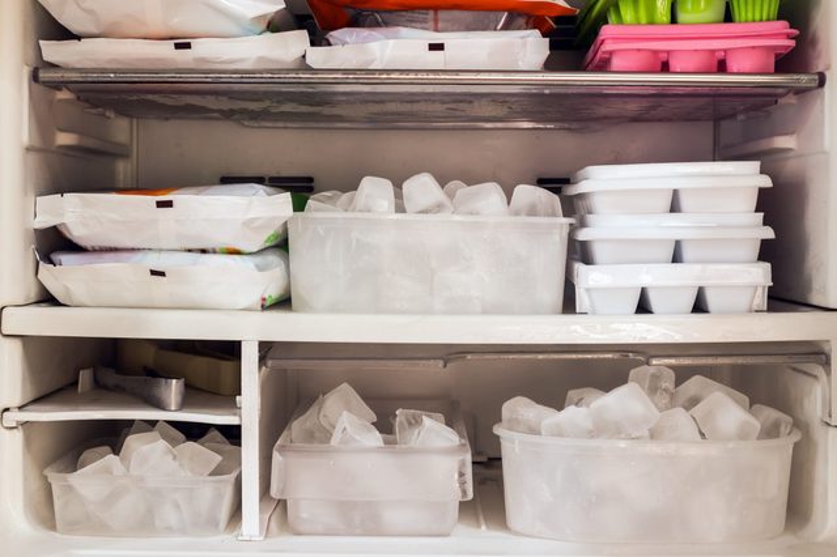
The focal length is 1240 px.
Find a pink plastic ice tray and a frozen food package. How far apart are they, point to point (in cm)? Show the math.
Pink plastic ice tray: at (692, 47), depth: about 106.4 cm
Frozen food package: at (179, 51), depth: about 104.8 cm
Offset in the image plane: about 43.9 cm
Depth offset = 106.4 - 104.8 = 1.6 cm
Straight-line distance = sqrt(offset in the image plane^2 + depth offset^2) = sqrt(43.9^2 + 1.6^2) = 43.9 cm
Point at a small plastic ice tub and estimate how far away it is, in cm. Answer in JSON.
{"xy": [646, 489], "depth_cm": 102.4}
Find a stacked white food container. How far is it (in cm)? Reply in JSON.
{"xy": [668, 238], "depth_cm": 105.6}
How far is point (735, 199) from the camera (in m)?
1.06
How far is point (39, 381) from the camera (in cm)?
109.1
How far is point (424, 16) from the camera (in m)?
1.09
